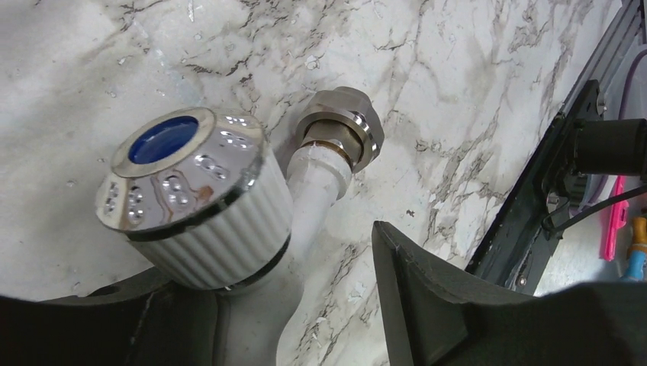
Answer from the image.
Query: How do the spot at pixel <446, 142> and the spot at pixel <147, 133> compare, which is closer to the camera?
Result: The spot at pixel <147, 133>.
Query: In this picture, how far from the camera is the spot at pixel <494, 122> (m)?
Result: Approx. 0.288 metres.
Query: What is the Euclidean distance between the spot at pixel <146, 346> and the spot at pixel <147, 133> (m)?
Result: Approx. 0.052 metres.
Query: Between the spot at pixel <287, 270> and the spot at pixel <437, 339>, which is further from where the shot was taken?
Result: The spot at pixel <287, 270>.
